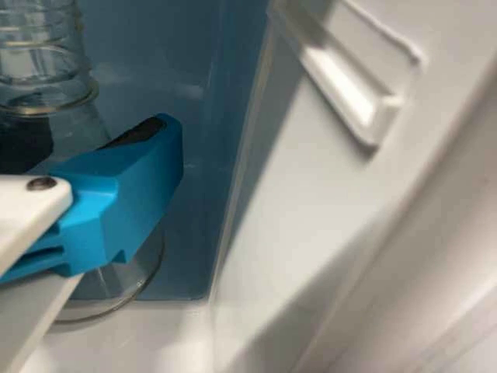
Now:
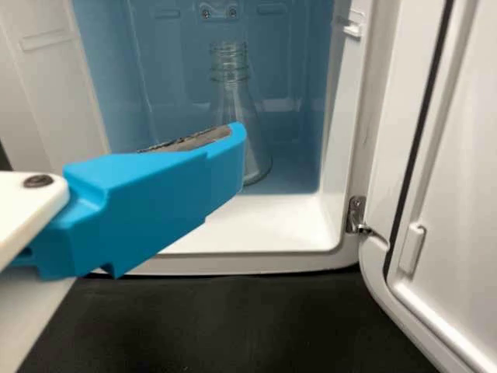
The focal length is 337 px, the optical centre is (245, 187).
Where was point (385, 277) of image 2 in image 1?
out of view
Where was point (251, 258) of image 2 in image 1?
out of view
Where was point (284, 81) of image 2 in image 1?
[183, 76]
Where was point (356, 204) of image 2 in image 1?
out of view
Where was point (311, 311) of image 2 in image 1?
out of view
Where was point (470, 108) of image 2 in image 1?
out of view
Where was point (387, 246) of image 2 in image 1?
out of view
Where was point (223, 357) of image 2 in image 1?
out of view
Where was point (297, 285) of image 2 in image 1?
out of view
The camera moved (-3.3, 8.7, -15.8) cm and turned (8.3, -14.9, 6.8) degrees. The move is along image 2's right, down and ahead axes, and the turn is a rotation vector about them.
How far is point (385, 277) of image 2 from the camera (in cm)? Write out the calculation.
Match in image 1: out of view, so can't triangulate
Depth by eye ≈ 23.9 cm
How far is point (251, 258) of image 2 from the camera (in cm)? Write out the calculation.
Match in image 1: out of view, so can't triangulate
Depth by eye ≈ 28.1 cm
